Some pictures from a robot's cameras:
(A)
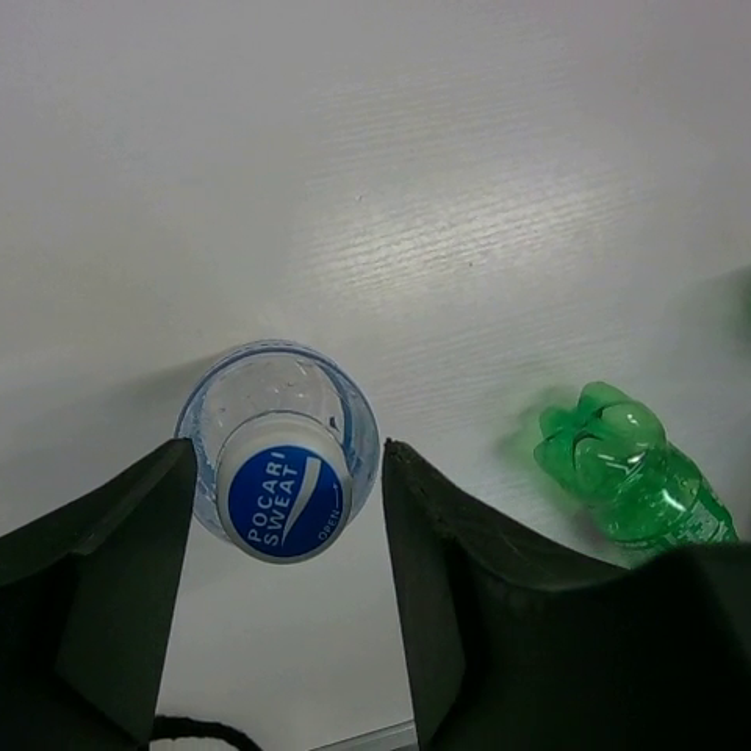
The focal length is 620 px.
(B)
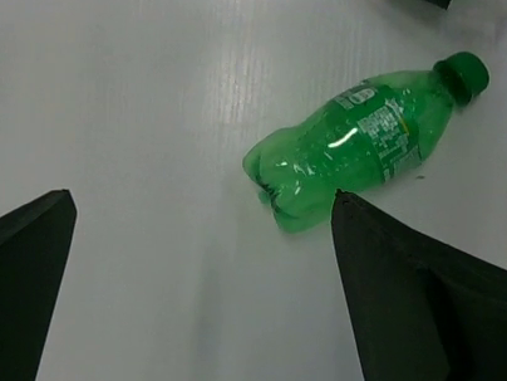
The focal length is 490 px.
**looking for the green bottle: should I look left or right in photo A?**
right

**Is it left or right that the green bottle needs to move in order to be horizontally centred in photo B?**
left

